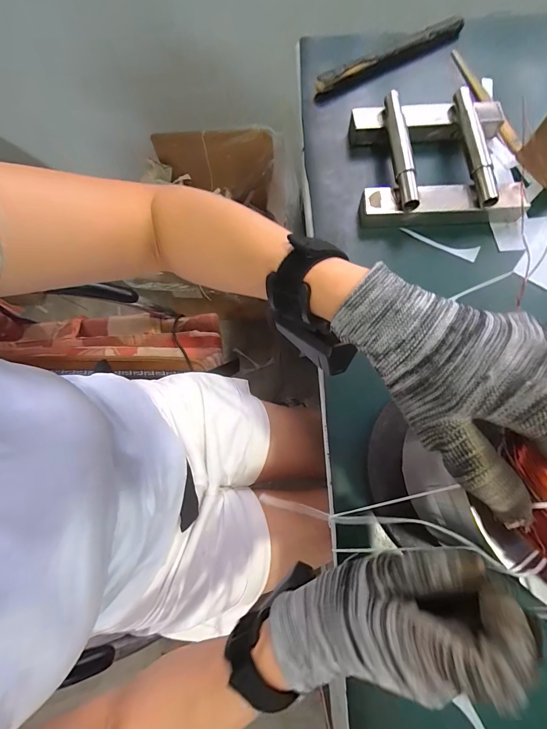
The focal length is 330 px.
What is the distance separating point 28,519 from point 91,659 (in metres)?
0.347

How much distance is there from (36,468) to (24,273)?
12.9 centimetres

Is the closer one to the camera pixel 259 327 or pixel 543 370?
pixel 543 370

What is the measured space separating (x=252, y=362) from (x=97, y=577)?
87.3cm

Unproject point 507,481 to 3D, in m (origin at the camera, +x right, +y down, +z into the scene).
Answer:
(0.110, 0.055, 0.154)

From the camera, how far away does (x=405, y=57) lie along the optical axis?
1.628 ft

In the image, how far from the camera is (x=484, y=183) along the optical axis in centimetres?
38.3

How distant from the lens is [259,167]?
3.138 feet

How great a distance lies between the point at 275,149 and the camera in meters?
0.901

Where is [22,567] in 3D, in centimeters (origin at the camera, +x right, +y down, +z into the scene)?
(-14.2, 11.5, 18.4)

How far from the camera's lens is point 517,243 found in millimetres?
402

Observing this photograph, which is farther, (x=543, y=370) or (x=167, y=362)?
(x=167, y=362)

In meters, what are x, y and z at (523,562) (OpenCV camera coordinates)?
(0.134, 0.106, 0.174)

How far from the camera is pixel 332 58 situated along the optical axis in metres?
0.542

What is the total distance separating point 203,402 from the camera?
50.6 cm

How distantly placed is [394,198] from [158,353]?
437mm

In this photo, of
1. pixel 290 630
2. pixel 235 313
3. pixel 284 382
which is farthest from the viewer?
pixel 284 382

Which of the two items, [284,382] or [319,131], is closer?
[319,131]

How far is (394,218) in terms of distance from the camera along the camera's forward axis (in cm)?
40.2

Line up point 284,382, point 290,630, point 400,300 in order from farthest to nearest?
point 284,382
point 290,630
point 400,300

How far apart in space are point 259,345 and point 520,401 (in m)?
0.949

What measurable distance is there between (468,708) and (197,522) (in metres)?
0.323

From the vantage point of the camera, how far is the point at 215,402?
0.505 metres
